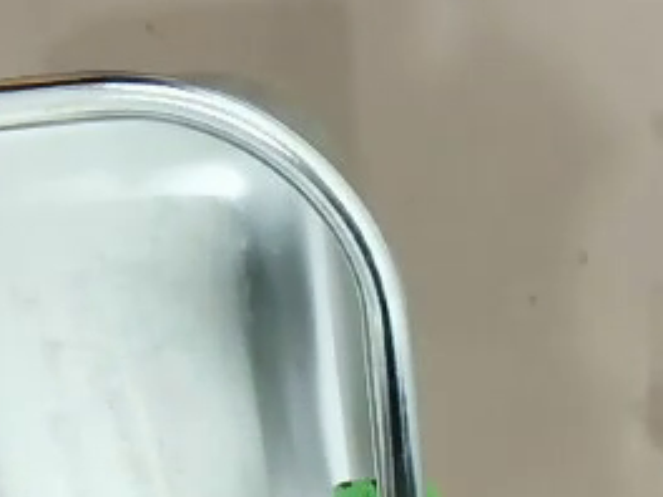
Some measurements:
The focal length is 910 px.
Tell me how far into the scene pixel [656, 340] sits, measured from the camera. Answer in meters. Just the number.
0.364

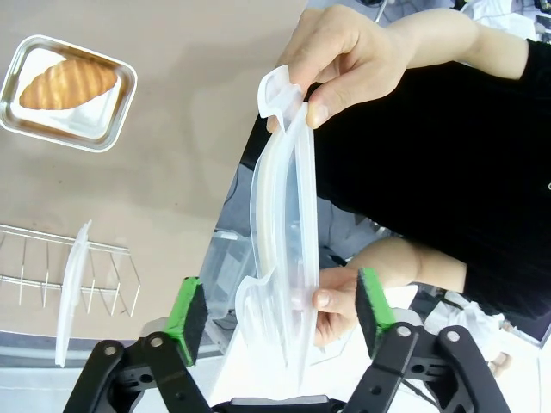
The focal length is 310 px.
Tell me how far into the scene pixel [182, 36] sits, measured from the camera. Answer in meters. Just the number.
0.426

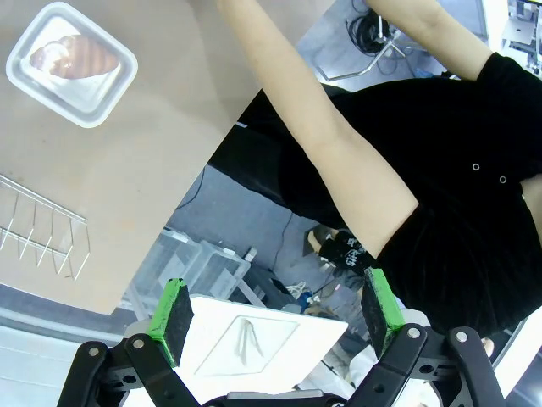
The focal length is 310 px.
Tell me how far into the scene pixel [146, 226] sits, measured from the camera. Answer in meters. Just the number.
0.598

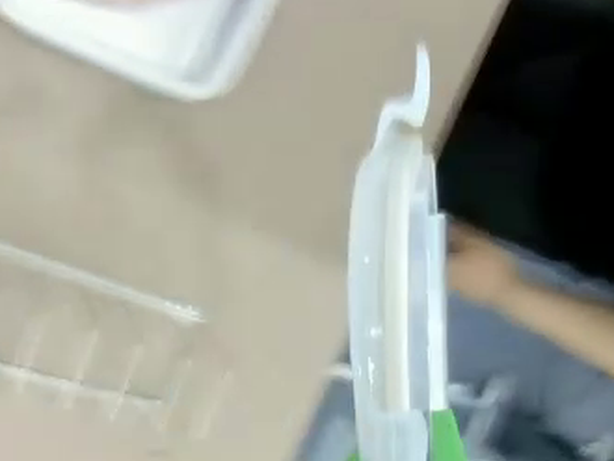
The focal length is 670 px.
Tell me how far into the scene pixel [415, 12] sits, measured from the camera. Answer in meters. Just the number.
0.604

